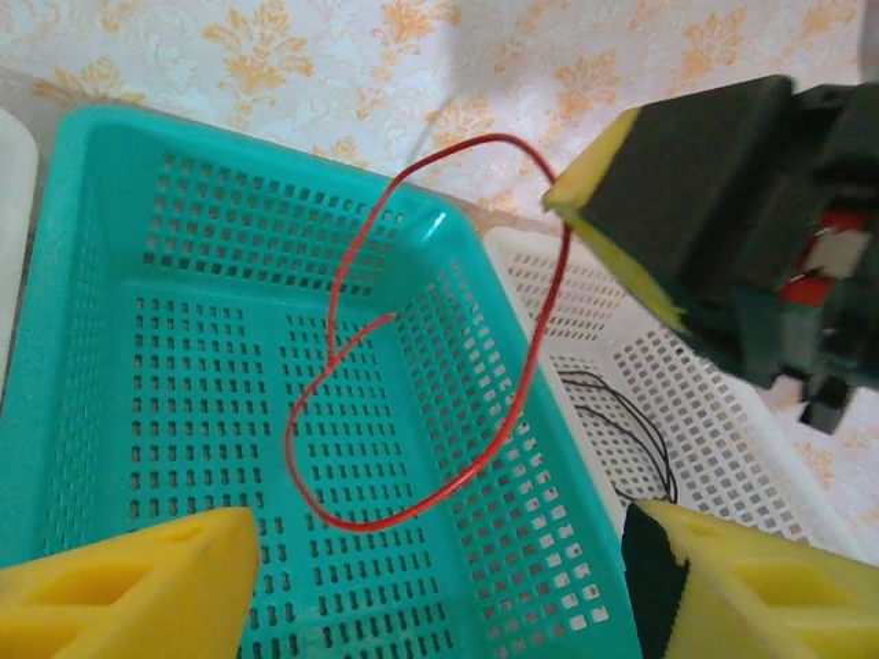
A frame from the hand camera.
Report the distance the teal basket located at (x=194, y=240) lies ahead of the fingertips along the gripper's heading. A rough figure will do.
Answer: Approximately 27 cm.
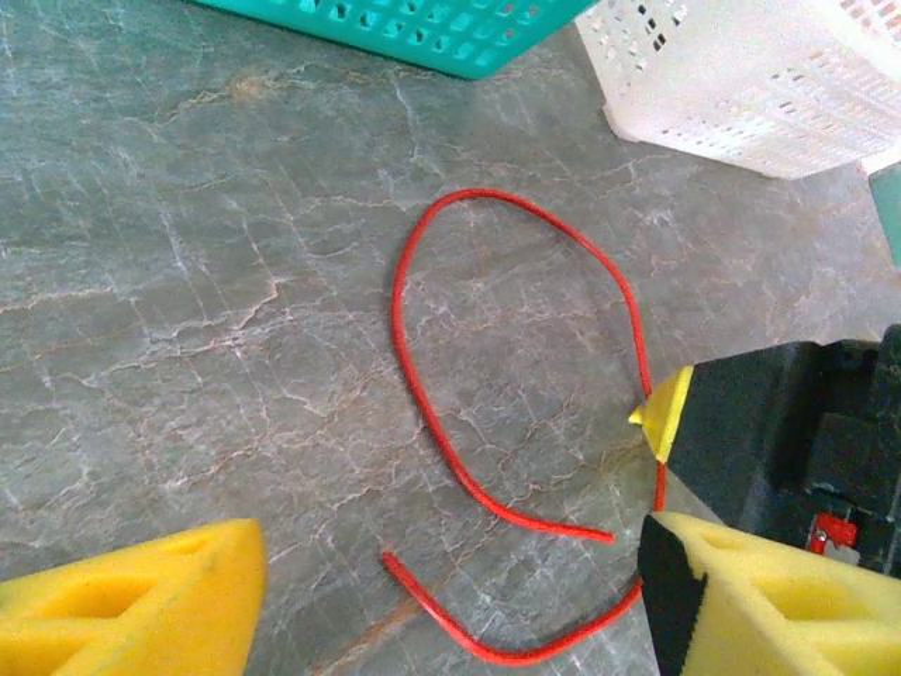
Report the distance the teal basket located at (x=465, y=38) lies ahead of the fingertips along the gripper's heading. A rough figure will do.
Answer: Approximately 17 cm.
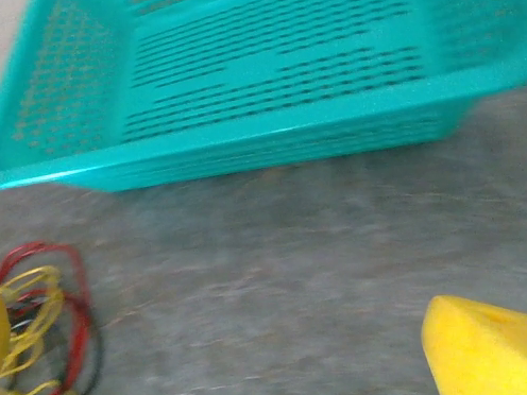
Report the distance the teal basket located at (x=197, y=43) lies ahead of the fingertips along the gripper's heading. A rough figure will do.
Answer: Approximately 34 cm.
